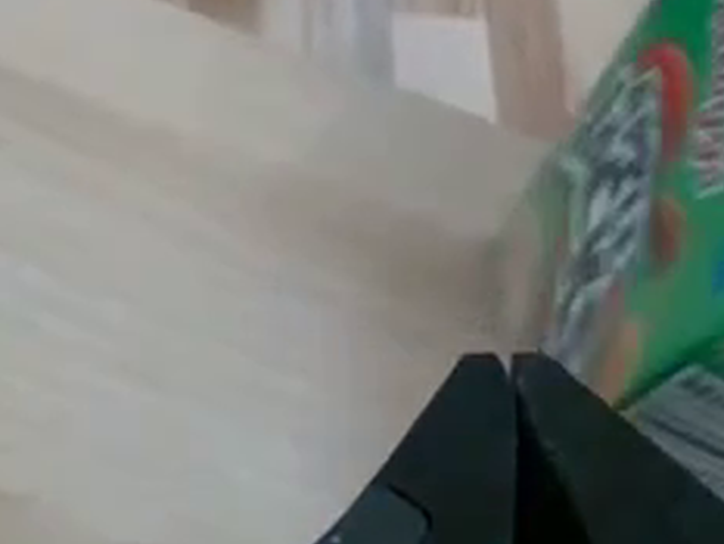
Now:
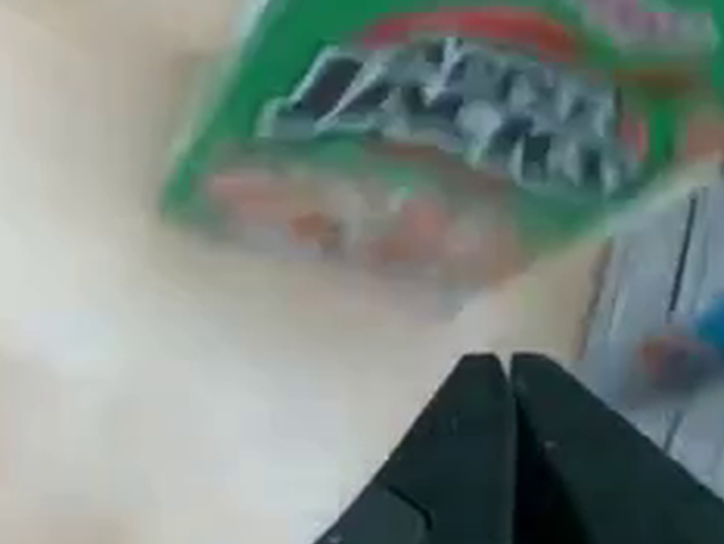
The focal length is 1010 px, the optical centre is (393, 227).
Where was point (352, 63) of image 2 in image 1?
moved
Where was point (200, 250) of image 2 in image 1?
hidden
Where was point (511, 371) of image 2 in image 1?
on the gripper
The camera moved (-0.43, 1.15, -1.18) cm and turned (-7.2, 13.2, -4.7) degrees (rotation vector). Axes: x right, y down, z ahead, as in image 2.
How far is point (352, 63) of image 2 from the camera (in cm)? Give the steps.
Match in image 1: it moved, so can't triangulate
Depth by eye ≈ 15.4 cm
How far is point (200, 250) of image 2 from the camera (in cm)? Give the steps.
Match in image 1: hidden, so can't triangulate
Depth by eye ≈ 20.5 cm
